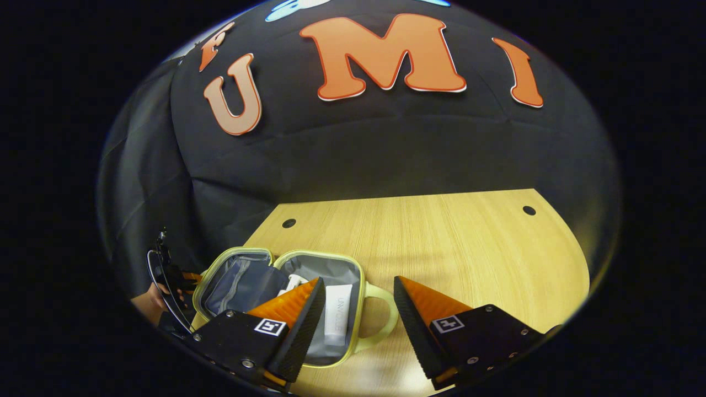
Of the spot at pixel (317, 231) and the spot at pixel (236, 280), the camera is farther from the spot at pixel (317, 231).
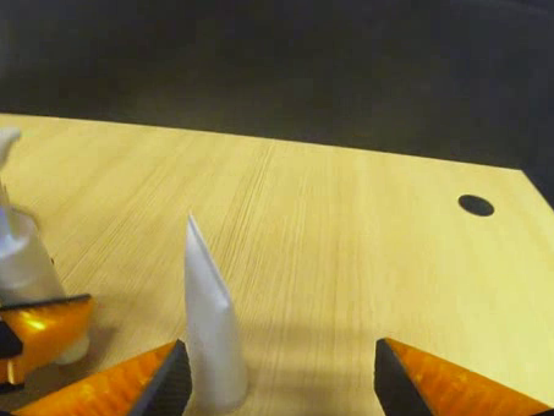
Of the spot at pixel (137, 294) and the spot at pixel (525, 244), the camera is farther from the spot at pixel (525, 244).
